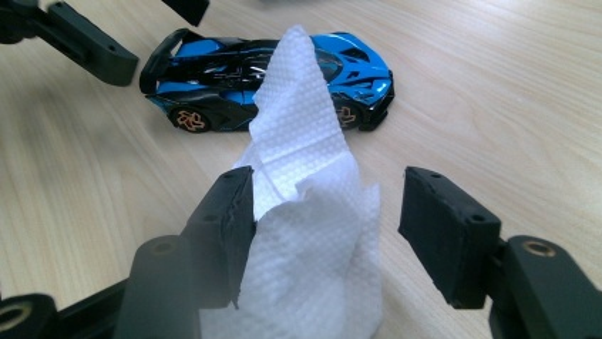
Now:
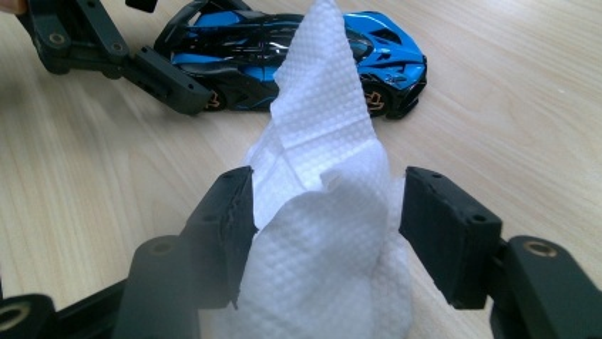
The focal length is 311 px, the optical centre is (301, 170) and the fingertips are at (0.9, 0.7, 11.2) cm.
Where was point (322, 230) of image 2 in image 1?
[299, 236]
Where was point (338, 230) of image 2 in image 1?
[313, 235]
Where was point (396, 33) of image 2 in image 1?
[364, 51]
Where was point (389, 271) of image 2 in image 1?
[362, 271]
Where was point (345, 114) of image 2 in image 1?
[318, 130]
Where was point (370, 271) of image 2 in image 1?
[344, 272]
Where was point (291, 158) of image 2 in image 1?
[269, 172]
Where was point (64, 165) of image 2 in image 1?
[61, 189]
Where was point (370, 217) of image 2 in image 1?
[343, 222]
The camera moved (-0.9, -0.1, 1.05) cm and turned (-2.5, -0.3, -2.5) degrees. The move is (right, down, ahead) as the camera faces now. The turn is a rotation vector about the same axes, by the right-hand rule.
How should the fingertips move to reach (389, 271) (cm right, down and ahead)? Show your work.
Same point in image 1: (362, 271)
Lens distortion: small
Without the rotation = (362, 271) rotated by (2.5, 0.3, 2.5) degrees = (359, 259)
Parallax in x = 359 - 389 = -30 px
Pixels from centre = 359 - 301 = 58 px
Depth = (focal length · move right - pixels from centre · move ahead) / parallax = (311 · (-0.9) - 58 · 1.05) / (-30) = (-279.9 - 60.9) / (-30) = -340.8 / (-30) = 11.4 cm
Right of the camera = (x - centre x) · depth / focal length = (389 - 301) · 11.4 / 311 = 3.2 cm
Down from the camera = (y - centre y) · depth / focal length = (271 - 170) · 11.4 / 311 = 3.7 cm
From the fingertips = (right, down, depth) - fingertips = (3.2, 3.7, 11.4) - (0.9, 0.7, 11.2) = (2.3, 3.0, 0.2) cm
Would the fingertips close on that exact spot? no
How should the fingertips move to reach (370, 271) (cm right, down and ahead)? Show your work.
Same point in image 1: (344, 272)
Lens distortion: small
Without the rotation = (344, 272) rotated by (2.5, 0.3, 2.5) degrees = (341, 259)
Parallax in x = 341 - 370 = -29 px
Pixels from centre = 341 - 301 = 40 px
Depth = (focal length · move right - pixels from centre · move ahead) / parallax = (311 · (-0.9) - 40 · 1.05) / (-29) = (-279.9 - 42) / (-29) = -321.9 / (-29) = 11.1 cm
Right of the camera = (x - centre x) · depth / focal length = (370 - 301) · 11.1 / 311 = 2.5 cm
Down from the camera = (y - centre y) · depth / focal length = (271 - 170) · 11.1 / 311 = 3.6 cm
From the fingertips = (right, down, depth) - fingertips = (2.5, 3.6, 11.1) - (0.9, 0.7, 11.2) = (1.6, 2.9, -0.1) cm
Would the fingertips close on that exact spot? no
